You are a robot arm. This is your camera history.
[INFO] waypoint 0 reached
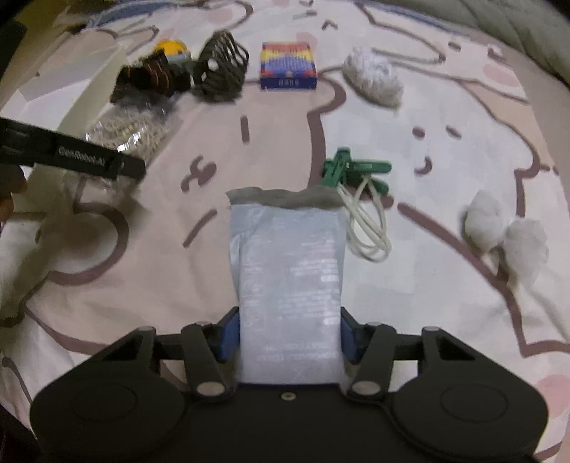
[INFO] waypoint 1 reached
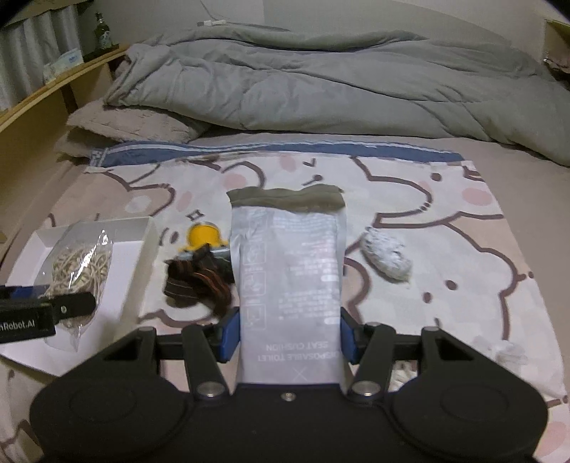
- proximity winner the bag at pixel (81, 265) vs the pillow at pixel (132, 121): bag
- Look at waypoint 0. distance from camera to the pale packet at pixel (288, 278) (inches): 5.2
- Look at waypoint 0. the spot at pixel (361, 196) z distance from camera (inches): 7.6
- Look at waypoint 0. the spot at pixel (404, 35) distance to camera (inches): 11.1
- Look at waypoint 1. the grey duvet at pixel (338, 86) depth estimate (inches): 23.0
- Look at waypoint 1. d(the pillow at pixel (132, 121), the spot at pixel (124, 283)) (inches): 18.3
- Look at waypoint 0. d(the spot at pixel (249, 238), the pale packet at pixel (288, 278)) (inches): 1.3
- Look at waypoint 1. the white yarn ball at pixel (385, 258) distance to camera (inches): 12.6
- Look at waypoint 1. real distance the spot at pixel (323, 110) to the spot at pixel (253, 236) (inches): 22.2
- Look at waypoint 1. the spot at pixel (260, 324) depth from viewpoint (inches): 4.8
